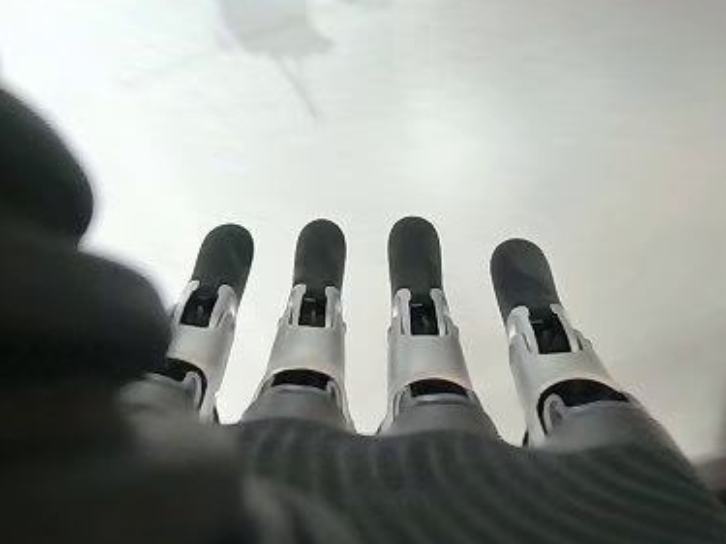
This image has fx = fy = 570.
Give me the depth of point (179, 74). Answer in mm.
557 millimetres.
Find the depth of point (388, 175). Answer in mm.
670 millimetres.
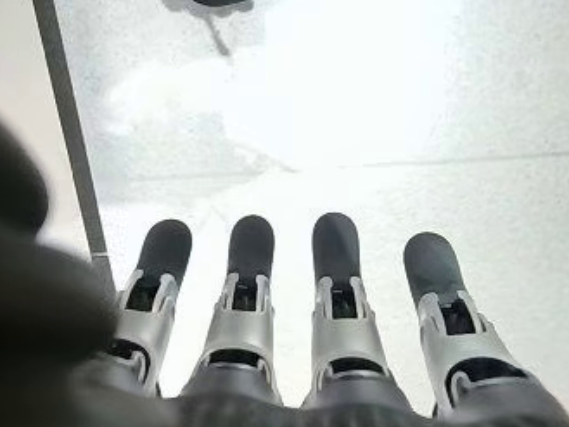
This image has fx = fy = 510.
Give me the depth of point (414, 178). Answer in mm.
554 millimetres.
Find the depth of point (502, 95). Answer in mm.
528 millimetres.
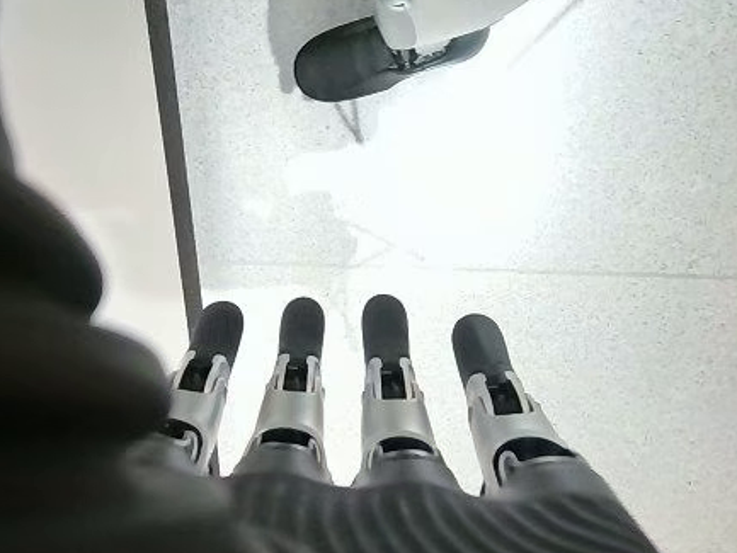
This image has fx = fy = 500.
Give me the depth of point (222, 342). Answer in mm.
120 millimetres.
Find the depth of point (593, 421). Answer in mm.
590 millimetres.
